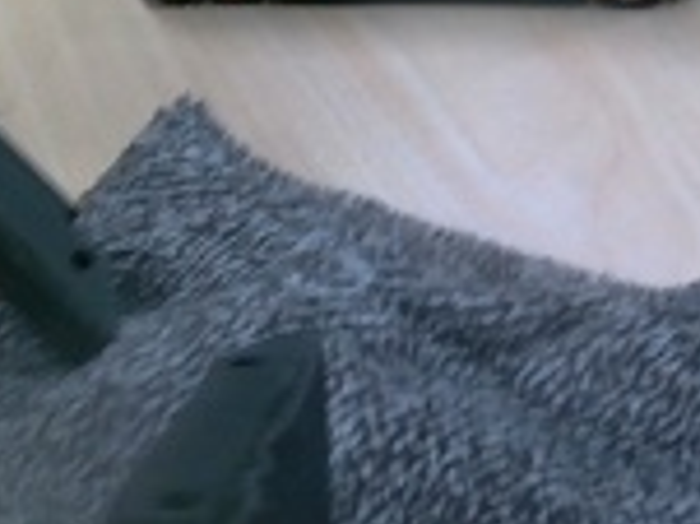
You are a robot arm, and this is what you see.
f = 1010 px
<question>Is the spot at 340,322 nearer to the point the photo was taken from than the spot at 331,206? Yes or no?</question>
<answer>yes</answer>
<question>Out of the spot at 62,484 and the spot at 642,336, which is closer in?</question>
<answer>Looking at the spot at 62,484 and the spot at 642,336, what sits nearer the lens is the spot at 642,336.</answer>
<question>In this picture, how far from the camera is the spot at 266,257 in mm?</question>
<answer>The camera is separated from the spot at 266,257 by 174 mm.</answer>
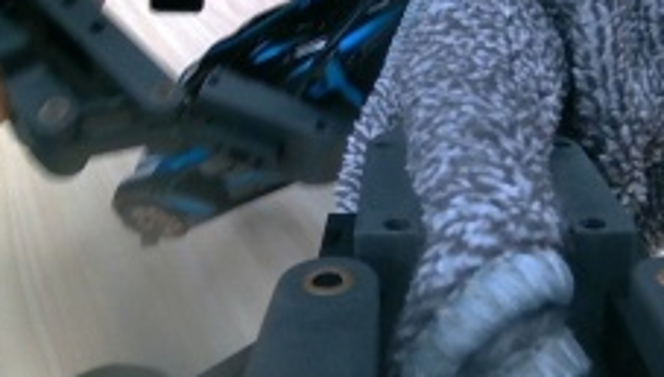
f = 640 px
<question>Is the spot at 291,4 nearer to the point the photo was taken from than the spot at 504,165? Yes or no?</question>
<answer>no</answer>
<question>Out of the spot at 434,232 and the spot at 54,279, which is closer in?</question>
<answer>Looking at the spot at 434,232 and the spot at 54,279, what sits nearer the lens is the spot at 434,232.</answer>
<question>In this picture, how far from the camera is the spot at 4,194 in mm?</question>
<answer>The camera is separated from the spot at 4,194 by 359 mm.</answer>
